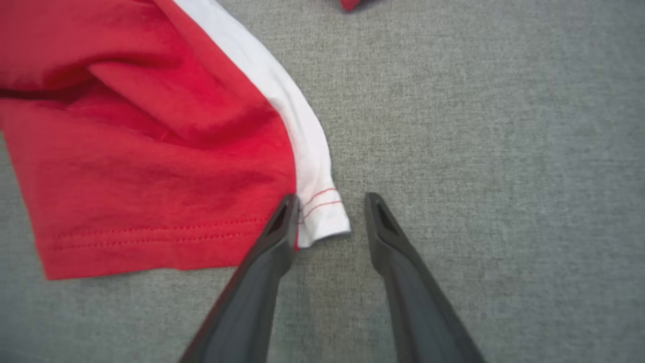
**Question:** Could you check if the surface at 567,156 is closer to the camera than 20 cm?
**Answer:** Yes

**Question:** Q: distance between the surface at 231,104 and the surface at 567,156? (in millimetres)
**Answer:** 136 mm

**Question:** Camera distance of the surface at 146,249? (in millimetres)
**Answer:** 106 mm

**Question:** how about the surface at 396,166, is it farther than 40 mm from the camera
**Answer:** Yes

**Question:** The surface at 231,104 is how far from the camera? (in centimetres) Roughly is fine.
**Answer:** 12 cm

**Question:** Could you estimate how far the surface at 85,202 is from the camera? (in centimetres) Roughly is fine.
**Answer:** 11 cm

